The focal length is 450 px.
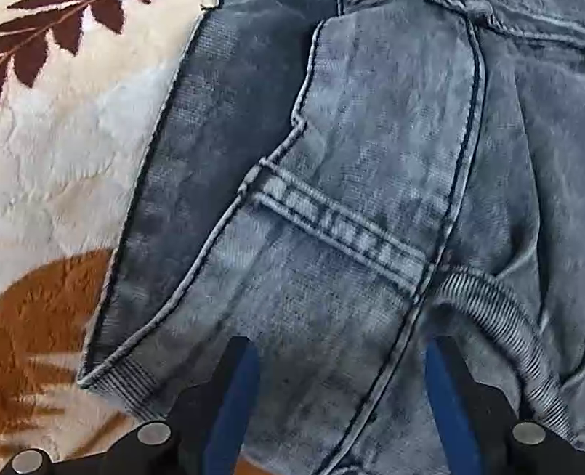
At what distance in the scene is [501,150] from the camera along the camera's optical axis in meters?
0.137

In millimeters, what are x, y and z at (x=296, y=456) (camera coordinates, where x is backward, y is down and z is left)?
(-108, 57, 0)

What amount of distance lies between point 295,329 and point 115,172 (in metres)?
0.077

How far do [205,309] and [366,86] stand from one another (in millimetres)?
87

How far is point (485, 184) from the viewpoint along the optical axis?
0.134 metres

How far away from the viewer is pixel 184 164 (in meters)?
0.135

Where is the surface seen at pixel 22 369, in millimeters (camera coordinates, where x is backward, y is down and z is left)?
(-120, 41, 87)

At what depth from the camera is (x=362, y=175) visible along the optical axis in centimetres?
13.4

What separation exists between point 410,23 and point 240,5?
64 millimetres

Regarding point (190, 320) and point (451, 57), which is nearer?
point (190, 320)

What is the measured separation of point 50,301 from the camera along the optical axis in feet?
0.412

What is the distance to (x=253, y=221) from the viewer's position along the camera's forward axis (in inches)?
5.08

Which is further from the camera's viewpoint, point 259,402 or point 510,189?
point 510,189

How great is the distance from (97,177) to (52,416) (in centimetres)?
7.8

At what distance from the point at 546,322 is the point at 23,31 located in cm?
22.7

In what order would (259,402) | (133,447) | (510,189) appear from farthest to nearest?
1. (510,189)
2. (259,402)
3. (133,447)

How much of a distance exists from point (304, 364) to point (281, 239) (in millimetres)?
36

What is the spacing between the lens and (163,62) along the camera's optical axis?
153 mm

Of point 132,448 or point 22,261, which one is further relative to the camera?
point 22,261

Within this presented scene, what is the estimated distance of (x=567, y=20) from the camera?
177mm

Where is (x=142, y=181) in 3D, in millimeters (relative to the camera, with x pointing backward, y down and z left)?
(-133, -17, 47)

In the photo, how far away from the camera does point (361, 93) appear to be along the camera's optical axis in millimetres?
140

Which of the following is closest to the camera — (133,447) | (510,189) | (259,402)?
(133,447)
